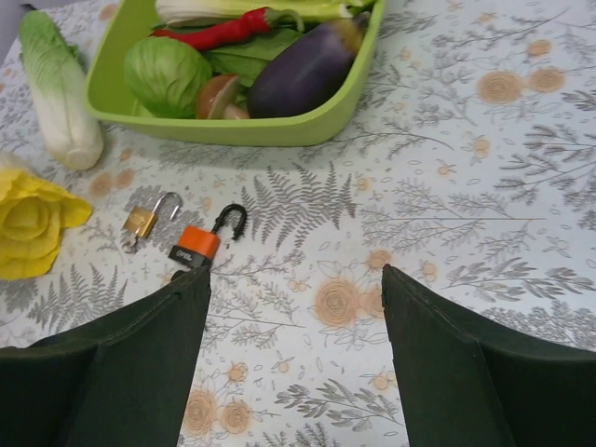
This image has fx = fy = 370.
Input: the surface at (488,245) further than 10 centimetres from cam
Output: yes
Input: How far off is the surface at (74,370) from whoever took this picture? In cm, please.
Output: ~6.0 centimetres
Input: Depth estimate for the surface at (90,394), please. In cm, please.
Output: ~6.5 centimetres
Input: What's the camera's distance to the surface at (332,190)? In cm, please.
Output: ~38.1 centimetres
